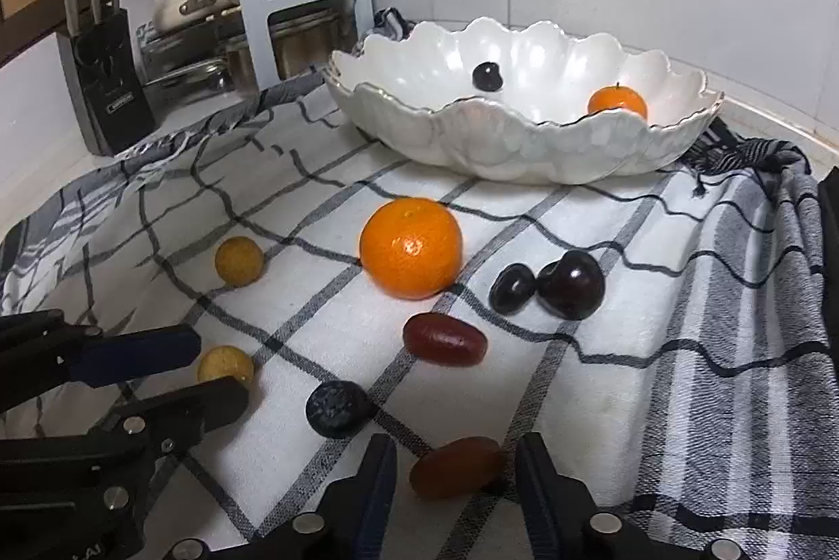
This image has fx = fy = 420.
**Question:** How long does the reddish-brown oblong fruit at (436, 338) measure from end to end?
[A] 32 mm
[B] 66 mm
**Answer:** [A]

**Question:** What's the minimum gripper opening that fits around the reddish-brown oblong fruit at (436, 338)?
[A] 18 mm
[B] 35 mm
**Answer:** [A]

